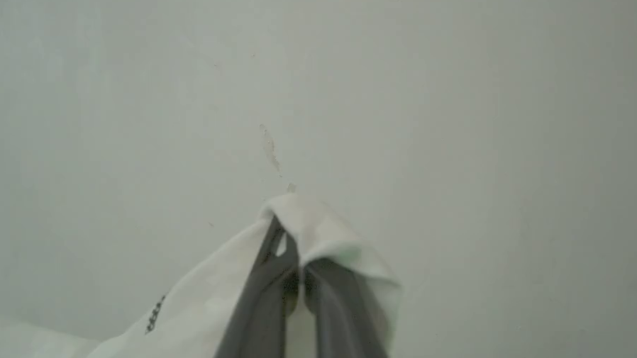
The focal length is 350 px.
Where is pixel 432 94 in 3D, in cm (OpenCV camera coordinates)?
(16.4, -12.2, 50.7)

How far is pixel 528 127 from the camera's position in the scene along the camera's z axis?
1.510 ft

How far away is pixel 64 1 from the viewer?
19.77 inches

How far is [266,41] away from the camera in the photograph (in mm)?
617

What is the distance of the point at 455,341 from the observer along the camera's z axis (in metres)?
0.48

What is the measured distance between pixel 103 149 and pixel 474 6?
589 millimetres

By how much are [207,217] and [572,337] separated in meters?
0.56

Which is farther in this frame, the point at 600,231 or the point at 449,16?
the point at 449,16

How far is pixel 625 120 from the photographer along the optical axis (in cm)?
42.2

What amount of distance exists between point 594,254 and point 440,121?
0.24m

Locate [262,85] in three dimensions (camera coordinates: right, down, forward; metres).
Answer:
(-0.102, -0.168, 0.615)

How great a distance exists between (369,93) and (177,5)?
0.32 metres

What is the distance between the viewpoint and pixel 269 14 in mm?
619

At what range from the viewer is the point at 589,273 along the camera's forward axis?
0.43m

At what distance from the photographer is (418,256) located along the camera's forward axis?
0.50 meters

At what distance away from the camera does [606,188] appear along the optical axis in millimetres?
425

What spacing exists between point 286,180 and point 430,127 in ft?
0.79

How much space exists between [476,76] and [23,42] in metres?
0.68

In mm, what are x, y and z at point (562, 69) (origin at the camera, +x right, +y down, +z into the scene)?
(313, -140, 448)

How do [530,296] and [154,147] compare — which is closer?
[530,296]

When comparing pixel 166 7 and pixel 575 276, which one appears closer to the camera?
pixel 575 276
